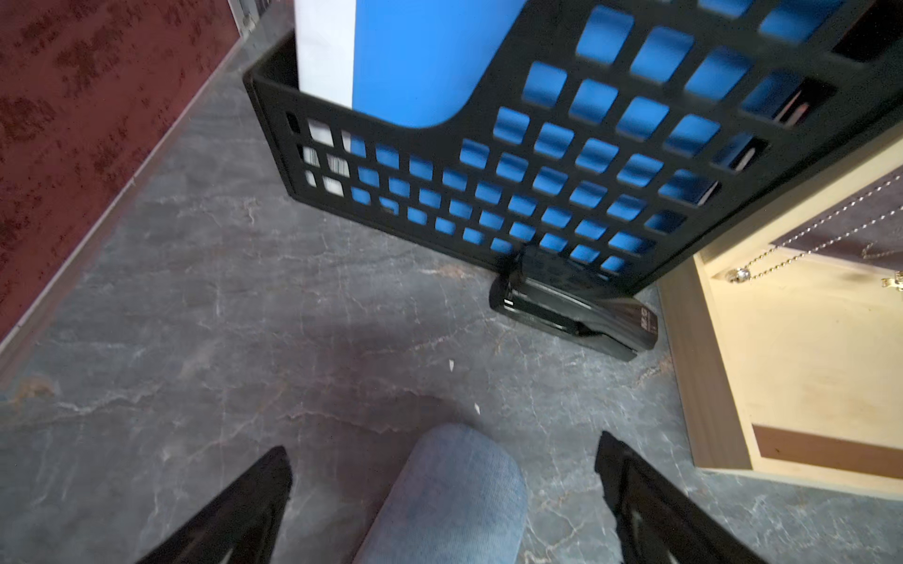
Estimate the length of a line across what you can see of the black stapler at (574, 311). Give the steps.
Real size ≈ 4.7 cm
Endpoints: (564, 338), (590, 271)
Apparent size = √((590 − 564)² + (338 − 271)²) = 72 px
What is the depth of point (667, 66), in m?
0.12
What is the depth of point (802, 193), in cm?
16.7
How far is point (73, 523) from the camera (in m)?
0.15
